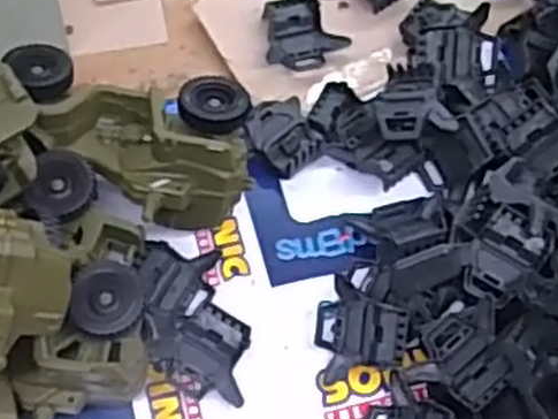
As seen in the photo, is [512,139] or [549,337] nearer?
[549,337]

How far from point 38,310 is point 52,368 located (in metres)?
0.053

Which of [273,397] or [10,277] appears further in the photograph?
[273,397]

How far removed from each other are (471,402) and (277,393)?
0.119 meters

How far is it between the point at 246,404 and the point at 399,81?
240 millimetres

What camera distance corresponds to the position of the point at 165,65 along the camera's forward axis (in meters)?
0.630

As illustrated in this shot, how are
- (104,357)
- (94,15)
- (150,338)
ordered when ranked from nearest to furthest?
(104,357)
(150,338)
(94,15)

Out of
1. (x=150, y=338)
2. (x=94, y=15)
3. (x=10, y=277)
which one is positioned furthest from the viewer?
(x=94, y=15)

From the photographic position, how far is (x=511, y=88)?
593 mm

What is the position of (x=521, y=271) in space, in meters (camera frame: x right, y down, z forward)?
(0.145, 0.037, 0.520)

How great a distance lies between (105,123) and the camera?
55.1 centimetres

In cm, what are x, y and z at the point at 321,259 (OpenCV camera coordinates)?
(2.8, 3.3, 57.5)

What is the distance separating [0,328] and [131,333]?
91 mm

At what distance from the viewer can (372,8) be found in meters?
0.665

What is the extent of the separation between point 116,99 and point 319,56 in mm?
169

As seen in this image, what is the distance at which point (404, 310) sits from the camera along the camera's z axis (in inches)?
20.89

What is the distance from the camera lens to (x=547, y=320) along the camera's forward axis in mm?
492

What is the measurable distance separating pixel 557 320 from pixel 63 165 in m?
0.298

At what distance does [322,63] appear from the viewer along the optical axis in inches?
25.37

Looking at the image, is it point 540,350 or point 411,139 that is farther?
point 411,139

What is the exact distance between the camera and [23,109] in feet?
1.527

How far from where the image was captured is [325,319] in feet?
1.789

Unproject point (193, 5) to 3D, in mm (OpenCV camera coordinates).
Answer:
(-63, -150, 640)
